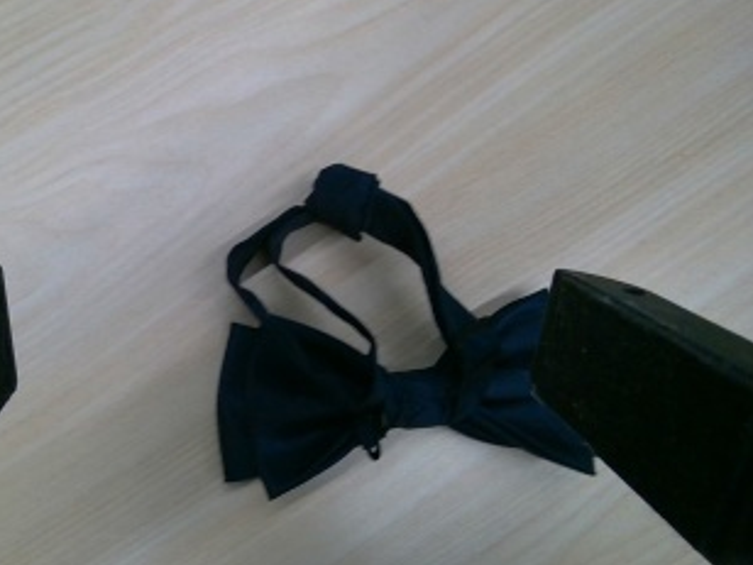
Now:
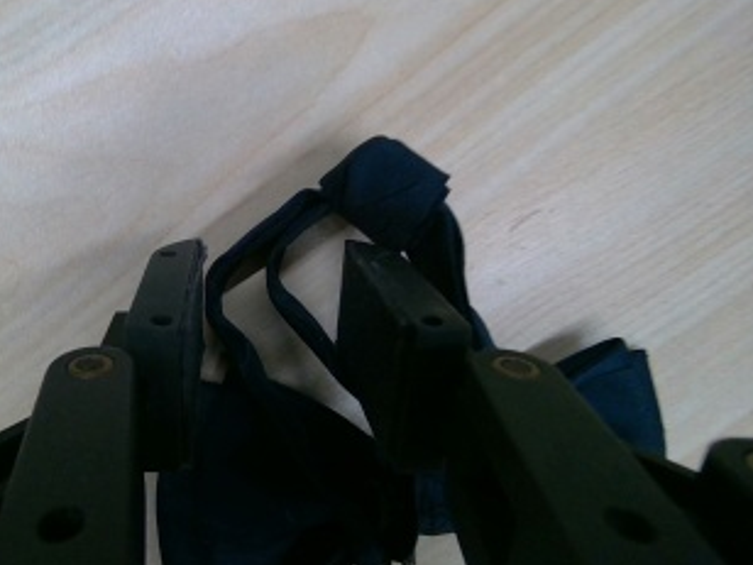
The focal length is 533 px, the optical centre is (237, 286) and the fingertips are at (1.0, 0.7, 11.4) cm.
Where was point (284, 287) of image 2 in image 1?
[286, 266]
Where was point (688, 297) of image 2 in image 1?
[592, 249]
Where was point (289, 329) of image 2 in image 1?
[295, 288]
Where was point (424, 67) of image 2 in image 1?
[380, 103]
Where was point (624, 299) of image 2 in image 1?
[543, 251]
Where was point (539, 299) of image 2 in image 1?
[476, 250]
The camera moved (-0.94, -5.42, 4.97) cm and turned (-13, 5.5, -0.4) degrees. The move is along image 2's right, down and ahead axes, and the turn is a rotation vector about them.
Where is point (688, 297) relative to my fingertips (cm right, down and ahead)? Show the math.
Same point in image 1: (592, 249)
Lens distortion: small
Corrected for the turn = (592, 249) rotated by (13, -5.5, 0.4) degrees = (535, 131)
Shift in y = 131 - 297 = -166 px
Pixels from centre = 131 - 286 = -155 px
Depth = (focal length * move down - pixels from centre * move ahead) / shift = (533 * (-5.42) - (-155) * 4.97) / (-166) = (-2888.86 - (-770.35)) / (-166) = -2118.51 / (-166) = 12.8 cm
Right of the camera ~ 11.0 cm
Down from the camera ~ 0.3 cm
Offset = (right, down, depth) - fingertips = (11.0, 0.3, 12.8) - (1.0, 0.7, 11.4) = (10.0, -0.4, 1.4) cm
Between the fingers? no
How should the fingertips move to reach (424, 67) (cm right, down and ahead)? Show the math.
Same point in image 1: (380, 103)
Lens distortion: small
Corrected for the turn = (380, 103) rotated by (13, -5.5, 0.4) degrees = (341, -39)
Shift in y = -39 - 67 = -106 px
Pixels from centre = -39 - 286 = -325 px
Depth = (focal length * move down - pixels from centre * move ahead) / shift = (533 * (-5.42) - (-325) * 4.97) / (-106) = (-2888.86 - (-1615.25)) / (-106) = -1273.61 / (-106) = 12.0 cm
Right of the camera = (x - centre x) * depth / focal length = (424 - 237) * 12.0 / 533 = 4.2 cm
Down from the camera = (y - centre y) * depth / focal length = (67 - 286) * 12.0 / 533 = -4.9 cm
Offset = (right, down, depth) - fingertips = (4.2, -4.9, 12.0) - (1.0, 0.7, 11.4) = (3.2, -5.6, 0.6) cm
Between the fingers? no
